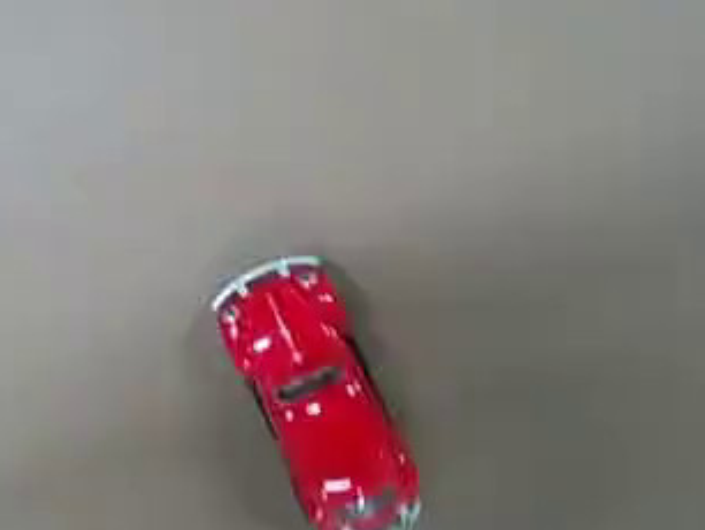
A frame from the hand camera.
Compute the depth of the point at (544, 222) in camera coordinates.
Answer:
35.8 centimetres
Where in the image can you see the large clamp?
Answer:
This photo doesn't show any large clamp.
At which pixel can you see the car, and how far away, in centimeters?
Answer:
(319, 402), 31.9 centimetres
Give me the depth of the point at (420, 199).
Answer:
35.1 centimetres
